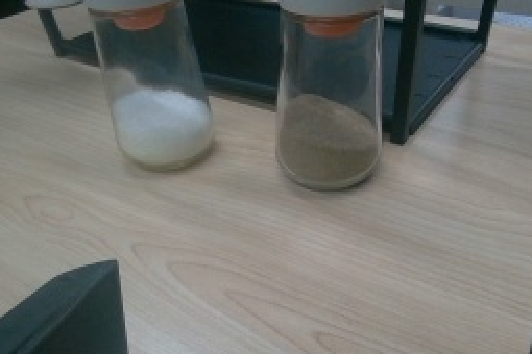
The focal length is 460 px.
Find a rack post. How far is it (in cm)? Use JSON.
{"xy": [409, 67], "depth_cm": 26.3}
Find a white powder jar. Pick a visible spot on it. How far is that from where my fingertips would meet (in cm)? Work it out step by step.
Where the fingertips would meet: pixel (323, 274), depth ≈ 11.2 cm
White powder jar: pixel (157, 86), depth ≈ 26.1 cm
Ahead = object depth - fingertip depth = 26.1 - 11.2 = 14.9 cm
Right of the fingertips ≈ -8.4 cm
Down from the fingertips ≈ -10.0 cm
Straight-line distance = sqrt(ahead^2 + right^2 + down^2) = sqrt(14.9^2 + (-8.4)^2 + (-10.0)^2) = 19.8 cm
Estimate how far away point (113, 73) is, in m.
0.259
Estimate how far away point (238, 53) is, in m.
0.424
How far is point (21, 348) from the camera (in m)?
0.061
